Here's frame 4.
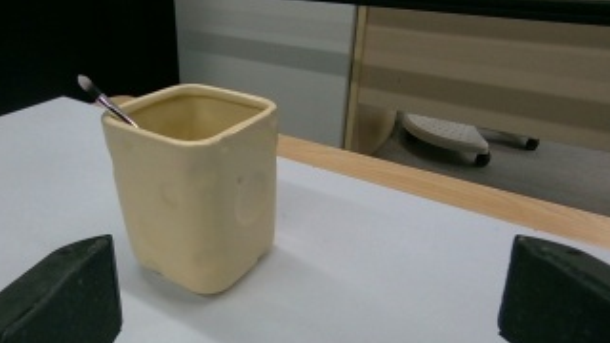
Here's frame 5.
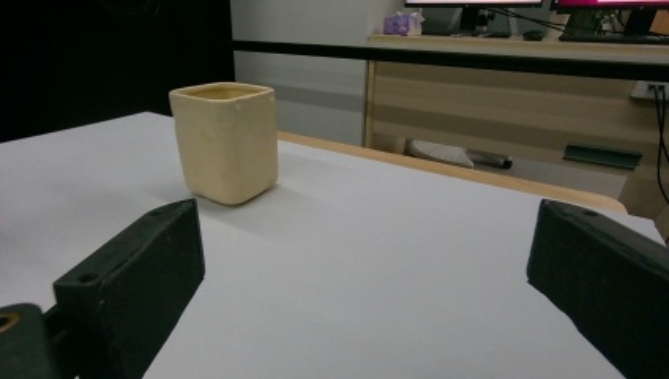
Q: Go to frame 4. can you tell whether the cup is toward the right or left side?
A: Left
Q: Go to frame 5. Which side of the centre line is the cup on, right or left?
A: Left
